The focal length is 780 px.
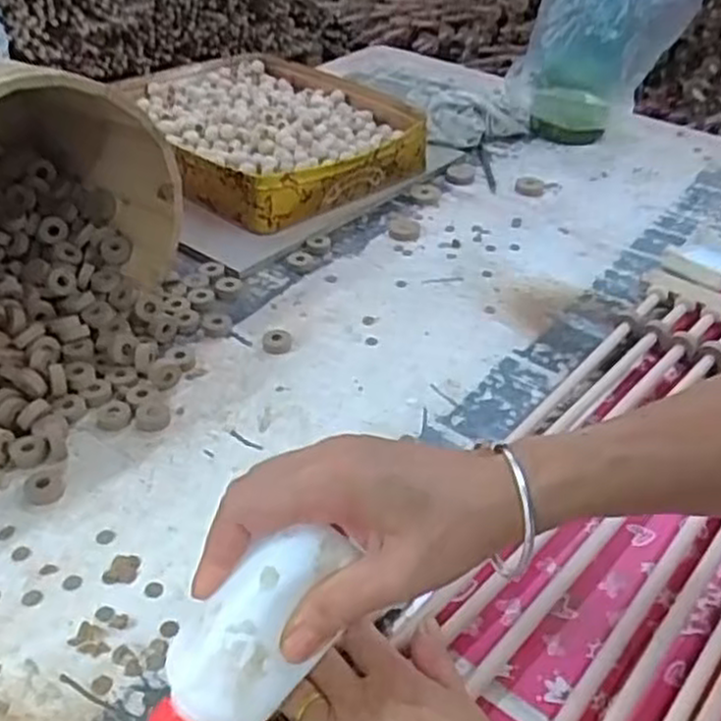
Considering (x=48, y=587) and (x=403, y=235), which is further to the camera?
(x=403, y=235)

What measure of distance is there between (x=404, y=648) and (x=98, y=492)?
247mm

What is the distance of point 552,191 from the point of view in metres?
0.919

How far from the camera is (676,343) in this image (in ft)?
2.138

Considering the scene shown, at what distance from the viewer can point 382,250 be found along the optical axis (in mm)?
814

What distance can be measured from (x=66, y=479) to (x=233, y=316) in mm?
223

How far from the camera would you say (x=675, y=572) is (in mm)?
489

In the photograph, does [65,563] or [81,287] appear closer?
[65,563]

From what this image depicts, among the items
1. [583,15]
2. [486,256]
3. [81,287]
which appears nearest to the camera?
[81,287]

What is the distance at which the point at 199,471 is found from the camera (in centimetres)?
56.5

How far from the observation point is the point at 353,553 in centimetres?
34.7

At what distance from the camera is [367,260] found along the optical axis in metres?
0.796

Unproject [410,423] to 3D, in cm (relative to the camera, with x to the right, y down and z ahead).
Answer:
(3.9, 5.0, 60.8)

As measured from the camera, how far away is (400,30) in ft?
5.551

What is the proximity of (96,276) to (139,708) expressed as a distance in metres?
0.400

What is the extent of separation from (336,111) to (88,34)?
1.795 meters

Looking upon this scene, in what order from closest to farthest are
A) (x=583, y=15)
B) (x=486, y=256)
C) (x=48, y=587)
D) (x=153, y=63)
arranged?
(x=48, y=587)
(x=486, y=256)
(x=583, y=15)
(x=153, y=63)

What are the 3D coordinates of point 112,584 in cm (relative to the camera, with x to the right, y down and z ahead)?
(-15.3, 13.9, 48.3)

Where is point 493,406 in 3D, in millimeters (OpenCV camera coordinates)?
(108, 37, 625)

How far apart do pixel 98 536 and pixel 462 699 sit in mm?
263

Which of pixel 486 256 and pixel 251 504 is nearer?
pixel 251 504

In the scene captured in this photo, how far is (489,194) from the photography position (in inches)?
35.86

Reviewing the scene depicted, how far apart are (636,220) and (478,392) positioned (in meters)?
0.365
